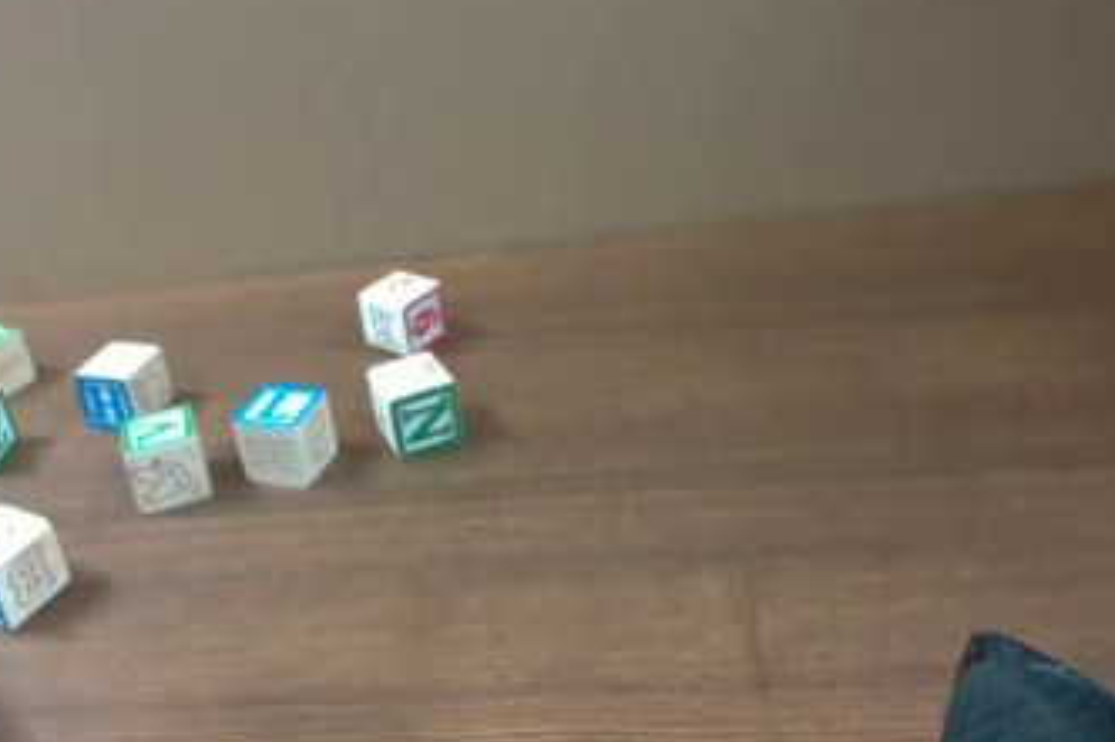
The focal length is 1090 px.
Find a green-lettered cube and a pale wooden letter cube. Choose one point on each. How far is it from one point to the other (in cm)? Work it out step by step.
Green-lettered cube: at (414, 387), depth ≈ 45.1 cm
Pale wooden letter cube: at (159, 438), depth ≈ 44.3 cm
Difference across the image ≈ 10.6 cm
Depth difference = 45.1 - 44.3 = 0.8 cm
Total distance = √(difference across the image² + depth difference²) = √(10.6² + 0.8²) = 10.6 cm
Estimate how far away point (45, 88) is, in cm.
60.9
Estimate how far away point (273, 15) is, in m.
0.585
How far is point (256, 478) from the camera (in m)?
0.455
